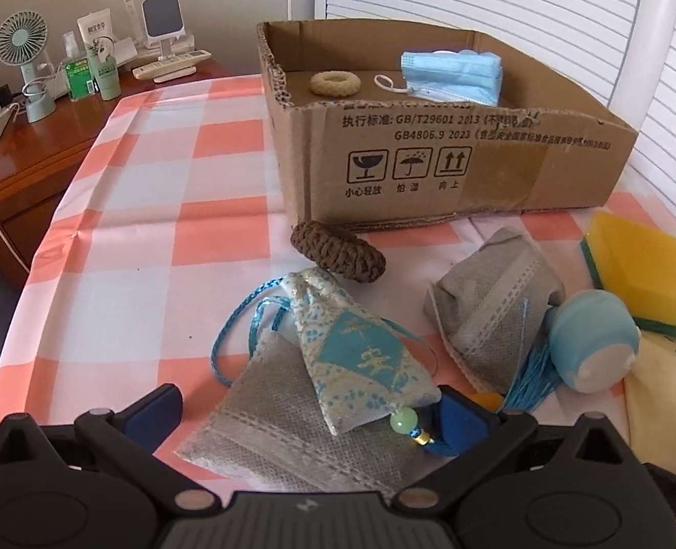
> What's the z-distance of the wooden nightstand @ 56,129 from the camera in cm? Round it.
43 cm.
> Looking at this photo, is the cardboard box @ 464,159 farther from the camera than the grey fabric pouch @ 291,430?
Yes.
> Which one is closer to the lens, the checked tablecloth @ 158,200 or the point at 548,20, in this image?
The checked tablecloth @ 158,200.
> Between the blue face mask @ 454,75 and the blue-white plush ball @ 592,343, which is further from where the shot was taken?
The blue face mask.
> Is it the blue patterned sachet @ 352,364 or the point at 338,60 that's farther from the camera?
The point at 338,60.
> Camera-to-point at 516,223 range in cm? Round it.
23 cm.
